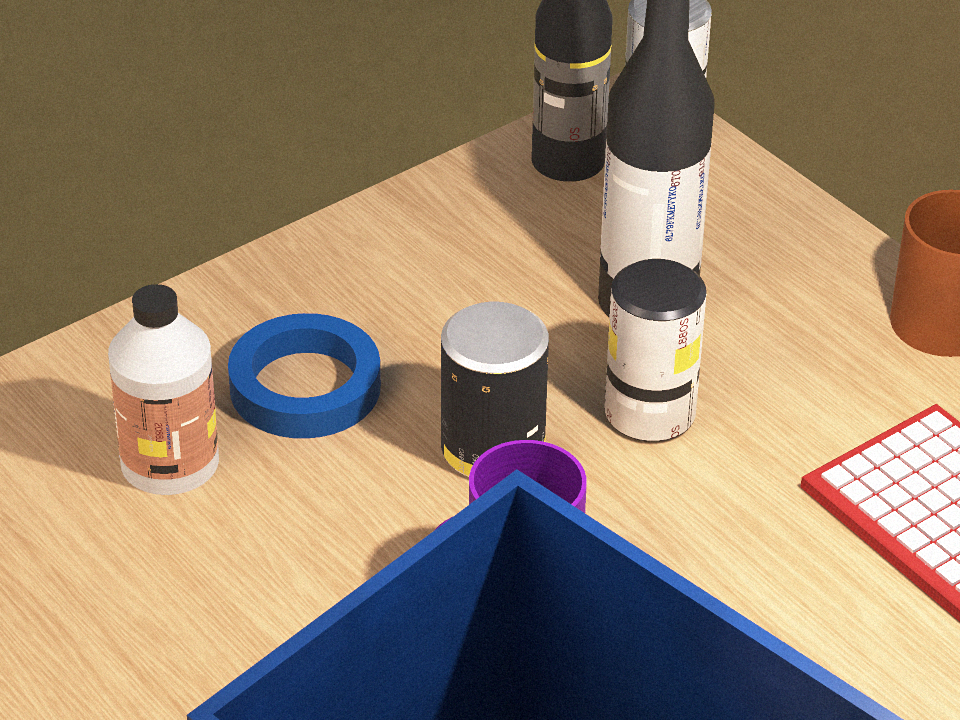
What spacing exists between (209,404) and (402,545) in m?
0.165

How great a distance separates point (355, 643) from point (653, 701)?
189mm

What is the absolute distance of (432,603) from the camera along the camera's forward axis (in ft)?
4.951

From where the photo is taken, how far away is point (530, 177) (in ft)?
6.896

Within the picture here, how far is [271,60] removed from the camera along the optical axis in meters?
3.408

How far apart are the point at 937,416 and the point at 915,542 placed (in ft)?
0.428

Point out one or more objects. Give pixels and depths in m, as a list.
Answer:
- can (654, 349): 1.807 m

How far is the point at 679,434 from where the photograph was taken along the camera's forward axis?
6.130ft

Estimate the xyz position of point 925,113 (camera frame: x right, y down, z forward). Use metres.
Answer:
(0.569, -0.315, 3.334)

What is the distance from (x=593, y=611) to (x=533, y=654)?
0.278 ft

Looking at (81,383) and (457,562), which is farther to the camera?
(81,383)

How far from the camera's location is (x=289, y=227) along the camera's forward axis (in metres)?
2.050

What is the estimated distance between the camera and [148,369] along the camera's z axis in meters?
1.755

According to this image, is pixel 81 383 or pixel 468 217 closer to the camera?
pixel 81 383

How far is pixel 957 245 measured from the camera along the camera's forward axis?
1.968 metres

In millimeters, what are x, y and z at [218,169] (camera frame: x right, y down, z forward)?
(-324, -236, 3231)

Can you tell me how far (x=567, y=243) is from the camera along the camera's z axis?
2.039 m
